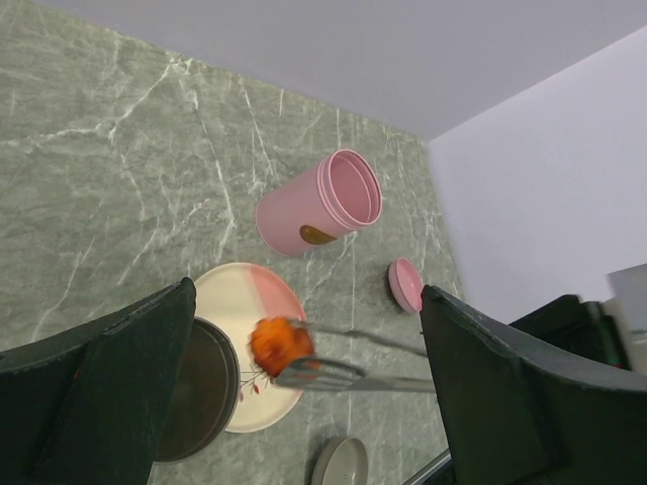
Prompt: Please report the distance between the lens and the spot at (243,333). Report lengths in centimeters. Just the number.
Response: 51

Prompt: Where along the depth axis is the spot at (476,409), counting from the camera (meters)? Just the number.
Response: 0.10

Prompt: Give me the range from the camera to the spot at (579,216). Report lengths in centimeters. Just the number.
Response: 85

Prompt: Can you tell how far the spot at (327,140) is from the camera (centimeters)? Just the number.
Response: 77

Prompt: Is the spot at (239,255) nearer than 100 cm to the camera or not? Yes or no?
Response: Yes

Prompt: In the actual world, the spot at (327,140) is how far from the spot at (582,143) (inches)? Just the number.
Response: 22

